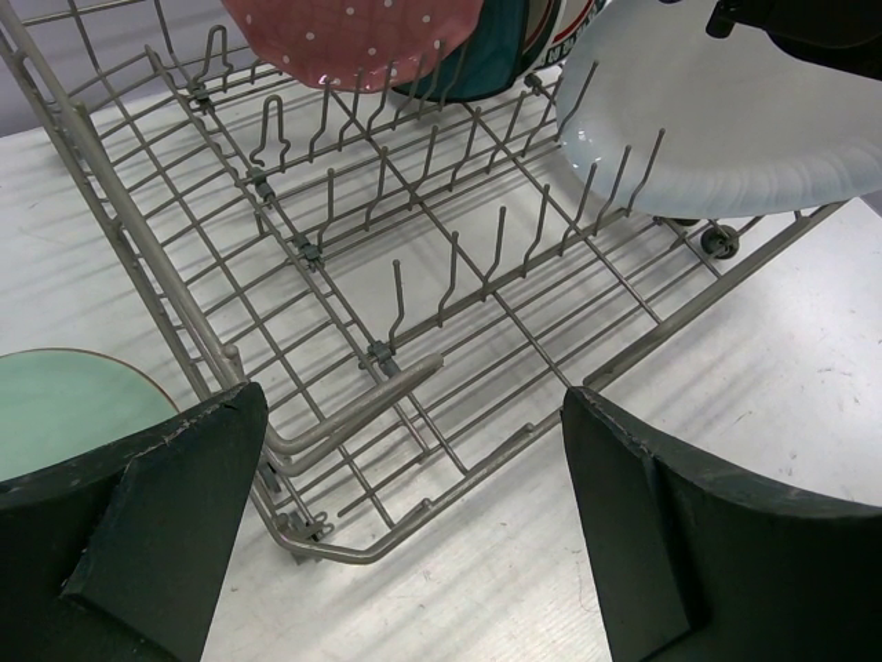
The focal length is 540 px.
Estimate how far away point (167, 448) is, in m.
0.098
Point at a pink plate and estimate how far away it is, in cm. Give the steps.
Position in the image: (317, 40)
Opposite edges: (251, 45), (459, 45)
Size in pixels = 459 − 251 = 208 px
Actual size ≈ 16.4 cm
Depth = focal length × actual size / size in pixels = 540 × 16.4 / 208 = 42.6 cm
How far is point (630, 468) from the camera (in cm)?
9.7
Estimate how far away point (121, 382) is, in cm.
39.2
